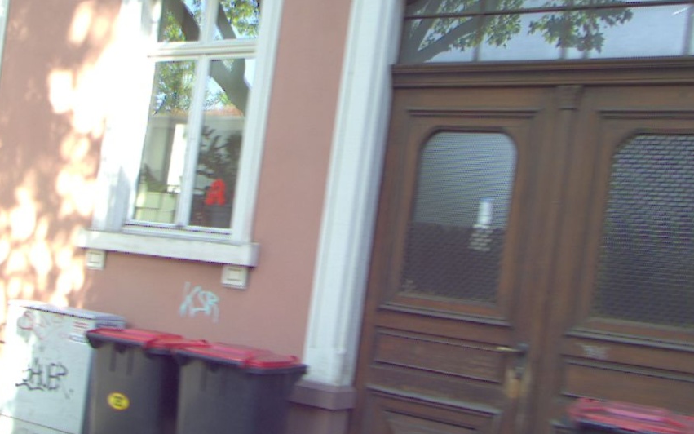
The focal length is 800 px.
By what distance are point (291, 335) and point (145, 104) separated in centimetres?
212

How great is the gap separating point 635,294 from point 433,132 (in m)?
1.45

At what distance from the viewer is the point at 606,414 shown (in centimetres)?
373

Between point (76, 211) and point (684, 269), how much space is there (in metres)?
3.97

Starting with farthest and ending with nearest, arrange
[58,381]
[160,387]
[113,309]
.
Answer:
[113,309], [58,381], [160,387]

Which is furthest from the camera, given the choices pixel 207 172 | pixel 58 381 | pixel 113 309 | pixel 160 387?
pixel 207 172

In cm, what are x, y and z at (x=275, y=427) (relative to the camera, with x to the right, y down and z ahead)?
(-39, 111, 432)

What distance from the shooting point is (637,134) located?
462cm

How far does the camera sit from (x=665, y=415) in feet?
14.2

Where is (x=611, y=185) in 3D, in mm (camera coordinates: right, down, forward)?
(1399, -148, 4641)

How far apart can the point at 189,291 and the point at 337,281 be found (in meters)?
1.08

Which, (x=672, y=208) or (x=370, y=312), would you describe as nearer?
(x=672, y=208)

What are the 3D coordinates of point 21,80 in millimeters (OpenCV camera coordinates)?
(-2579, -1054, 6224)

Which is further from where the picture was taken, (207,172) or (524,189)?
(207,172)

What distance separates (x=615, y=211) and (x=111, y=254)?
326 cm

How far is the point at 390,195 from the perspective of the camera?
510 centimetres

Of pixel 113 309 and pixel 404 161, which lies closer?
pixel 404 161

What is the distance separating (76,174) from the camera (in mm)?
5829

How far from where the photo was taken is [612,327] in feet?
14.8

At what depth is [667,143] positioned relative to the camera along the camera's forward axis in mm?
4598

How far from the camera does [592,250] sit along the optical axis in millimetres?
4609

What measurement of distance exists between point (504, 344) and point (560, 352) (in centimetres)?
30

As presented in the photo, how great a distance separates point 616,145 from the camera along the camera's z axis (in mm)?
4651
